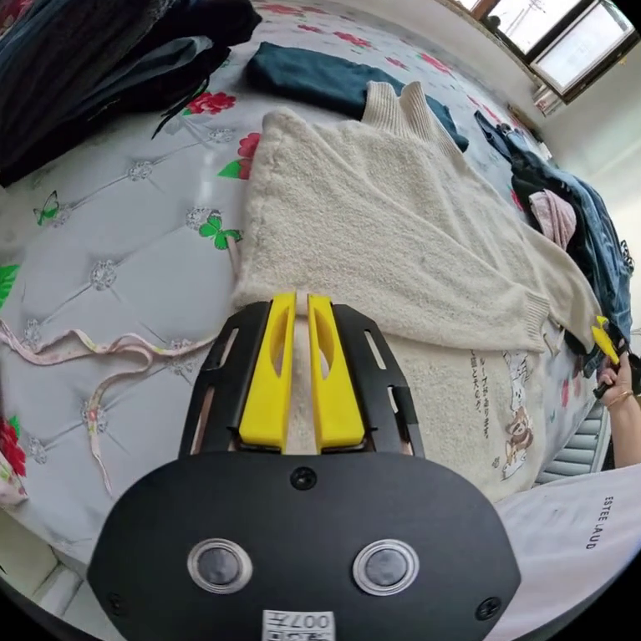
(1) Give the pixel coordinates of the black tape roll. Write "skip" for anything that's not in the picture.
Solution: skip
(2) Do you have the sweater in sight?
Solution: Yes.
